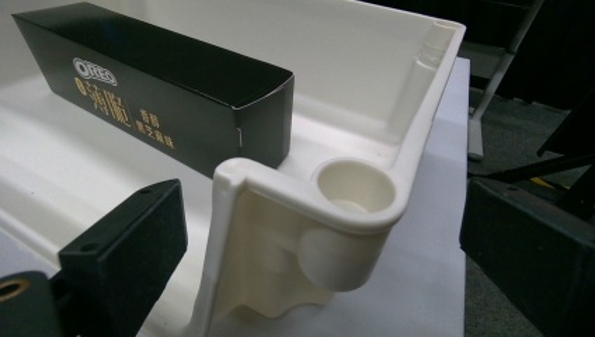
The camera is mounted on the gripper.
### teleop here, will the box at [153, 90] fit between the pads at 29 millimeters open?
no

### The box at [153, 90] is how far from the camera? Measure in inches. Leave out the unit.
6.1

